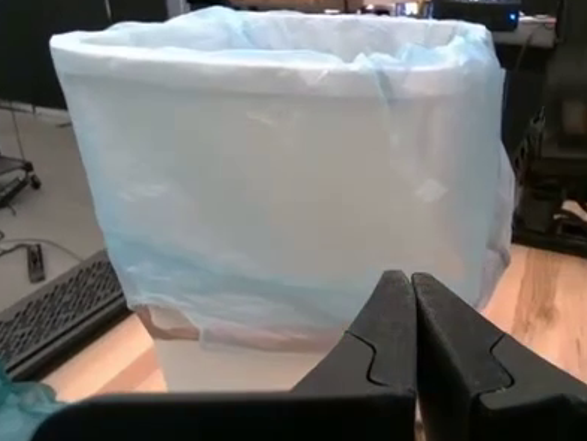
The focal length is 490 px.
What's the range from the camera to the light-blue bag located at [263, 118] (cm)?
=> It's about 17.5 centimetres away.
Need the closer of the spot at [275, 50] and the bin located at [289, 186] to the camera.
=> Going with the bin located at [289, 186].
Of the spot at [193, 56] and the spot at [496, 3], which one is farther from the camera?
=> I think the spot at [496, 3].
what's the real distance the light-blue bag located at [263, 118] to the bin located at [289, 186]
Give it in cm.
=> My estimate is 2.7 centimetres.
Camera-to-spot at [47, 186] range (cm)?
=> About 284.3 centimetres from the camera.
